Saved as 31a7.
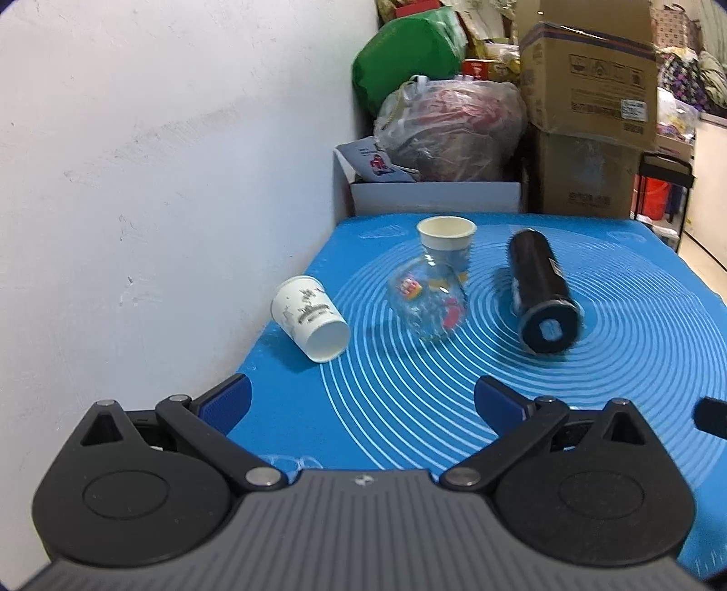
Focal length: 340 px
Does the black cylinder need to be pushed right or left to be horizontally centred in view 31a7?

Left.

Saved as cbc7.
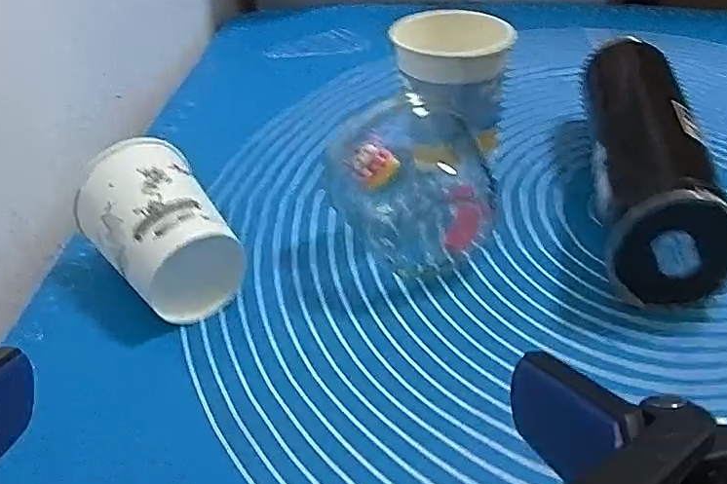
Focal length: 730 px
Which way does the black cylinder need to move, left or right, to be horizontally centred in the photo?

Left.

